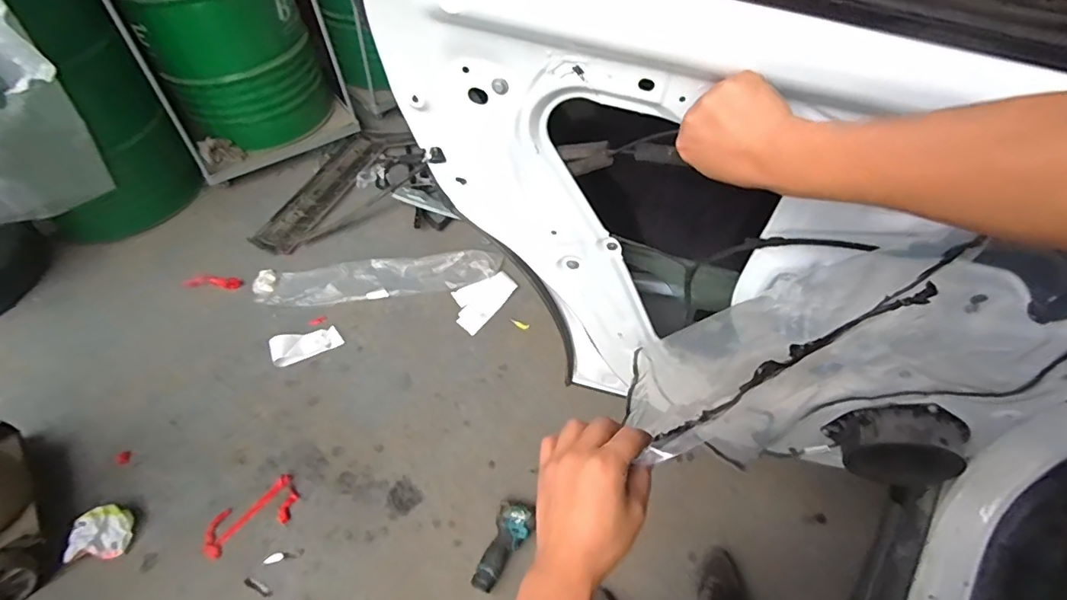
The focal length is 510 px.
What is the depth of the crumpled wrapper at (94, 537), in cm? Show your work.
Opposite edges: (69, 535), (133, 535)
True size ≈ 15.6 cm
Size in pixels = 133 - 69 = 64 px
Depth = focal length * true size / size in pixels = 510 * 15.6 / 64 = 124.3 cm
